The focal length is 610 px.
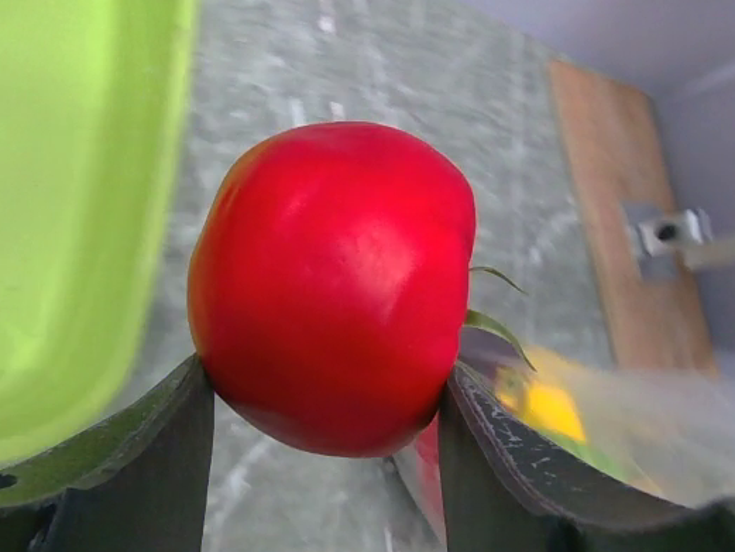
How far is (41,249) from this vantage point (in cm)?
32.5

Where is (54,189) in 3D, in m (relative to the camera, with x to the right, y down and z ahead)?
(-0.175, -0.048, 0.338)

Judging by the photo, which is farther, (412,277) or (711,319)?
(711,319)

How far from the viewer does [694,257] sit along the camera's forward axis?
0.695 m

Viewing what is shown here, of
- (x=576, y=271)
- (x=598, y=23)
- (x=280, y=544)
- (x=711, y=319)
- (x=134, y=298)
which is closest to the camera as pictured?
(x=134, y=298)

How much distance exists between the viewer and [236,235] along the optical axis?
0.401 feet

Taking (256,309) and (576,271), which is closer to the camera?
(256,309)

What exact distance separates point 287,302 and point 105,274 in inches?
8.80

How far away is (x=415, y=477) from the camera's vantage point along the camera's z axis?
1.398 ft

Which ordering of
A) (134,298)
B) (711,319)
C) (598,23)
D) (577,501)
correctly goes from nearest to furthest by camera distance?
(577,501)
(134,298)
(598,23)
(711,319)

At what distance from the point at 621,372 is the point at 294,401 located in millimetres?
611

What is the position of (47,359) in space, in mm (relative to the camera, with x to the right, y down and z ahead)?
(-164, 43, 305)

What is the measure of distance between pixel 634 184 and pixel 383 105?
0.405m

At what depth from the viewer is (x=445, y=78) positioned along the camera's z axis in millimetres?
601

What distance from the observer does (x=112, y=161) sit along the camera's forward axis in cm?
34.7

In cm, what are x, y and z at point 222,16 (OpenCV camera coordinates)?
(-10.6, -18.9, 45.0)

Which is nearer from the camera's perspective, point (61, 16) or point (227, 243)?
point (227, 243)

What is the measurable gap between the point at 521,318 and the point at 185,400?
49.9 cm

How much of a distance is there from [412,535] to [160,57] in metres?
0.355

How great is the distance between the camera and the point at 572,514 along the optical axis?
6.0 cm

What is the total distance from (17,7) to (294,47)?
0.199 meters

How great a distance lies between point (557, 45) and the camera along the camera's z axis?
745 mm

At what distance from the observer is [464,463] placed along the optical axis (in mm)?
108
